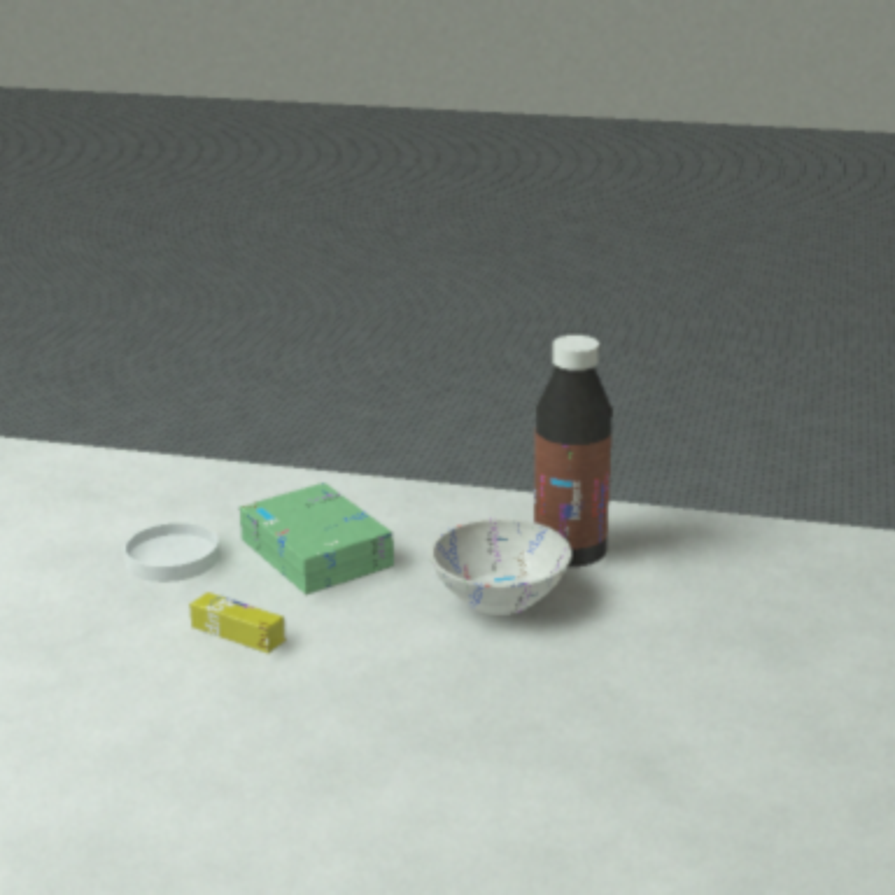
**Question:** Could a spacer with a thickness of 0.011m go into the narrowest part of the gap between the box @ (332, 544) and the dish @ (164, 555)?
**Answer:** Yes.

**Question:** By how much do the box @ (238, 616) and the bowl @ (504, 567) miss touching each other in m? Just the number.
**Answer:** 0.101

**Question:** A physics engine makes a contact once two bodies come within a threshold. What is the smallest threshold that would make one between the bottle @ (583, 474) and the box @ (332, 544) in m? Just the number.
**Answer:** 0.101

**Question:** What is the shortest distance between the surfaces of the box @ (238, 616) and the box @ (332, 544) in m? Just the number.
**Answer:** 0.052

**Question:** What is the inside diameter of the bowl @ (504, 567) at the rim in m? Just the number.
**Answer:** 0.088

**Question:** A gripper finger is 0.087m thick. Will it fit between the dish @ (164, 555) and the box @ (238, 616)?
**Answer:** No.

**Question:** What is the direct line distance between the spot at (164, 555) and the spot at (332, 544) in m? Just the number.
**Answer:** 0.128

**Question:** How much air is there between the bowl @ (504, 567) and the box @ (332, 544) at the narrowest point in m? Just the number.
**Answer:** 0.040

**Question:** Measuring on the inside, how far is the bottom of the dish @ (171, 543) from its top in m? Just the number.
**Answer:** 0.009

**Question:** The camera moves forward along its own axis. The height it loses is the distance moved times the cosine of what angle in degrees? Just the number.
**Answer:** 65

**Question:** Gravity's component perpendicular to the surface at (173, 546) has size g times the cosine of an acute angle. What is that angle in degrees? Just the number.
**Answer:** 1

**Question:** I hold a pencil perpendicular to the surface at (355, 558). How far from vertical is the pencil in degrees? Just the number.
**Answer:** 89

